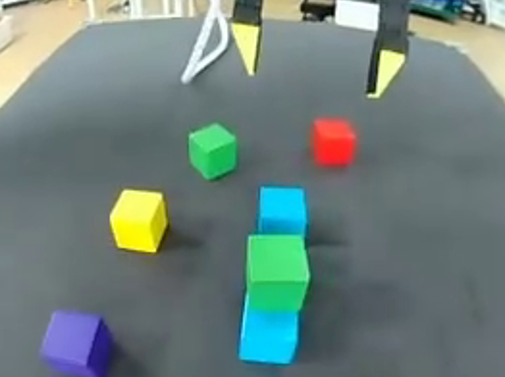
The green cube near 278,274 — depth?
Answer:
20 cm.
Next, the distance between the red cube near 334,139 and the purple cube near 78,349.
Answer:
26 cm.
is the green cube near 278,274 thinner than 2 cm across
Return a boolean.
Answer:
False
